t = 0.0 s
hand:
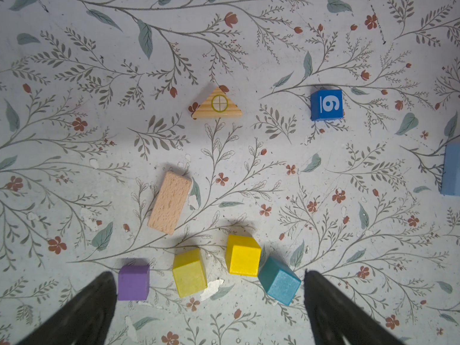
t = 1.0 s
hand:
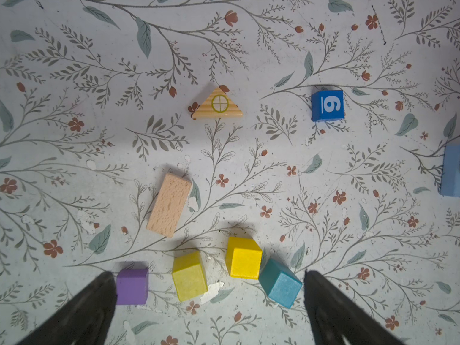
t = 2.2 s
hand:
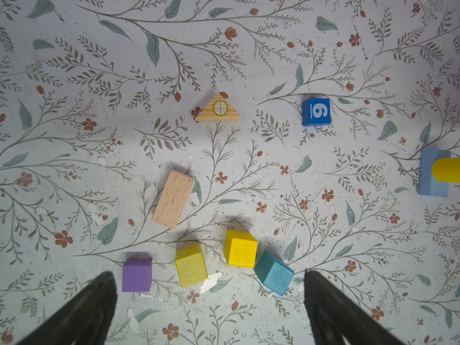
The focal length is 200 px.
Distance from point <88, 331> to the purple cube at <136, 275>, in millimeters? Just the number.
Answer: 166
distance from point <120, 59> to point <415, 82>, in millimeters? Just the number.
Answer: 400
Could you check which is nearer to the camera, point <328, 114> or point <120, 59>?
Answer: point <120, 59>
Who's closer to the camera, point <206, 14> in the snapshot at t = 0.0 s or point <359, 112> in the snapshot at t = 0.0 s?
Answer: point <206, 14> in the snapshot at t = 0.0 s
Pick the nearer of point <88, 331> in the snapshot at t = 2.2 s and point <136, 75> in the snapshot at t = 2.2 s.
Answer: point <88, 331> in the snapshot at t = 2.2 s
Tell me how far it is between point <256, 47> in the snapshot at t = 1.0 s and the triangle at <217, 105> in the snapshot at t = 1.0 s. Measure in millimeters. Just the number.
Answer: 82
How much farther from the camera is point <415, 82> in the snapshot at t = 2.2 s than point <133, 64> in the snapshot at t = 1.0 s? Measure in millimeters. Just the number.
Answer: 99
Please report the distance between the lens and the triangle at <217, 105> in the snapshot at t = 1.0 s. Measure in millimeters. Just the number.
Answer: 212
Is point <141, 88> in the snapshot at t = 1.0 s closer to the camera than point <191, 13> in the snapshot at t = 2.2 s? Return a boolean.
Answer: True
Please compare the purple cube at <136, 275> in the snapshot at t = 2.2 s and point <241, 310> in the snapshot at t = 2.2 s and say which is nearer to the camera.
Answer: purple cube at <136, 275> in the snapshot at t = 2.2 s
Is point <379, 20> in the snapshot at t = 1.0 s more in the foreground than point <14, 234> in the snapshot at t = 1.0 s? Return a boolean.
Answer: False
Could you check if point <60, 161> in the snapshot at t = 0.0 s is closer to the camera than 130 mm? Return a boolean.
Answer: False
